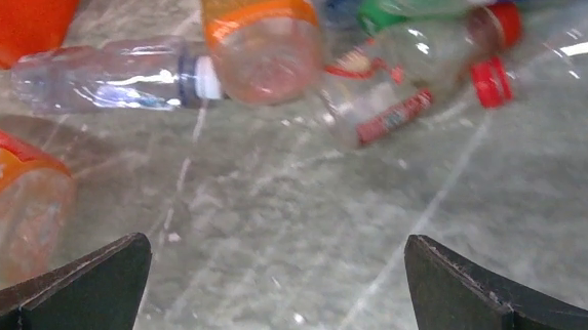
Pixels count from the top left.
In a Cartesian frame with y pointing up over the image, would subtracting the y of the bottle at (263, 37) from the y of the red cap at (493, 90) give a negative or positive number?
Negative
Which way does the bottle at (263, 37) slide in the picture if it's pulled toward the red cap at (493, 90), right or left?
Right
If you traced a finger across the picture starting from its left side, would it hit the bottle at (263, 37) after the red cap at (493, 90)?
No
